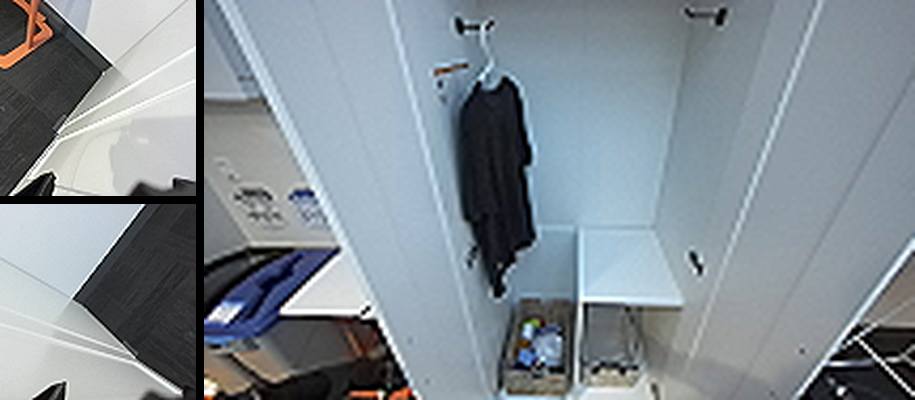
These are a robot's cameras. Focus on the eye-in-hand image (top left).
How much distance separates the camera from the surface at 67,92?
Its depth is about 106.2 cm.
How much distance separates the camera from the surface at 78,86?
Its depth is about 111.5 cm.
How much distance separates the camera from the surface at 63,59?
Its depth is about 112.7 cm.
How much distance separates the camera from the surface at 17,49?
Its depth is about 99.0 cm.
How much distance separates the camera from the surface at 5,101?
Its depth is about 86.9 cm.
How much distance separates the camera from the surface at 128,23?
Its depth is about 95.2 cm.
